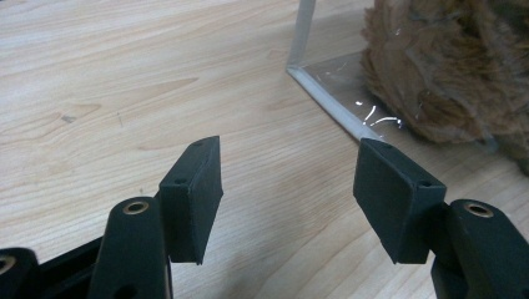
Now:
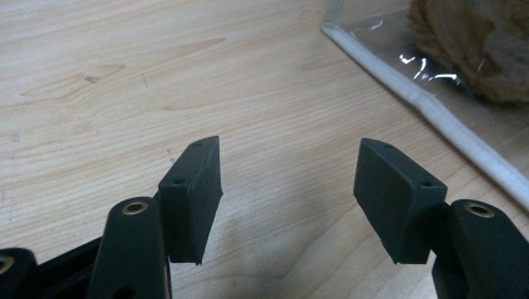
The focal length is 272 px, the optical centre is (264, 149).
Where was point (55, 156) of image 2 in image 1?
[30, 197]
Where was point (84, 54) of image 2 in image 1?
[61, 93]
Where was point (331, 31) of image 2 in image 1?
[295, 73]
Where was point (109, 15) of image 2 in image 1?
[86, 53]
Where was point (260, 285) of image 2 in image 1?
out of view
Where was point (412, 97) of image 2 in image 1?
hidden
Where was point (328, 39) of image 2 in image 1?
[293, 79]
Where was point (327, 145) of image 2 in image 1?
[287, 182]
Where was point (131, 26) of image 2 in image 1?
[108, 65]
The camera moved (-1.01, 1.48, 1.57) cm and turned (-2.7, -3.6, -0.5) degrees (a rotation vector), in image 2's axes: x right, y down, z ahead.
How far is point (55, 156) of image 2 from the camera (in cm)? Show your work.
Same point in image 1: (30, 197)
Lens distortion: small
Without the rotation = (30, 197) rotated by (2.7, 3.6, 0.5) degrees = (59, 180)
Parallax in y = 180 - 156 = 24 px
Pixels from centre = 180 - 149 = 31 px
Depth = (focal length × move down - pixels from centre × move ahead) / parallax = (272 × 1.48 - 31 × 1.57) / 24 = (402.56 - 48.67) / 24 = 353.89 / 24 = 14.7 cm
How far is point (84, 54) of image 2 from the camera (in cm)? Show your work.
Same point in image 1: (61, 93)
Lens distortion: small
Without the rotation = (61, 93) rotated by (2.7, 3.6, 0.5) degrees = (85, 81)
Parallax in y = 81 - 54 = 27 px
Pixels from centre = 81 - 149 = -68 px
Depth = (focal length × move down - pixels from centre × move ahead) / parallax = (272 × 1.48 - (-68) × 1.57) / 27 = (402.56 - (-106.76)) / 27 = 509.32 / 27 = 18.9 cm
